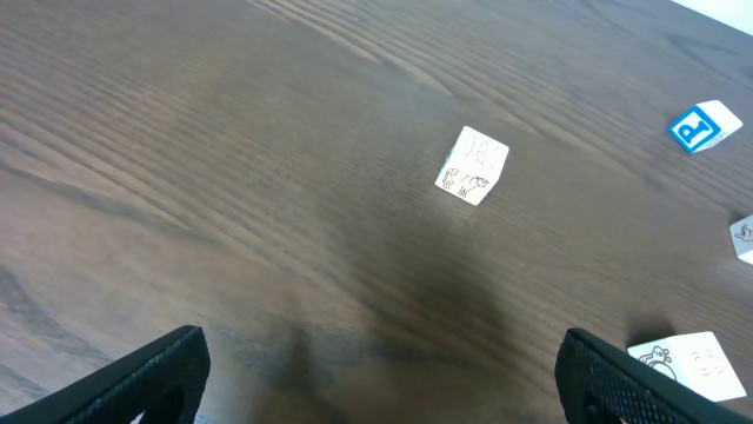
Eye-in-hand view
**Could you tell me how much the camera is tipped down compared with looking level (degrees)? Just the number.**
57

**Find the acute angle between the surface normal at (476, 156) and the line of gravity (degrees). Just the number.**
7

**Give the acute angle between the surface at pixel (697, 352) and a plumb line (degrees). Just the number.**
84

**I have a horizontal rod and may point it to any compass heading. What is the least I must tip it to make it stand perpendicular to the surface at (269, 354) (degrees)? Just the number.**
90

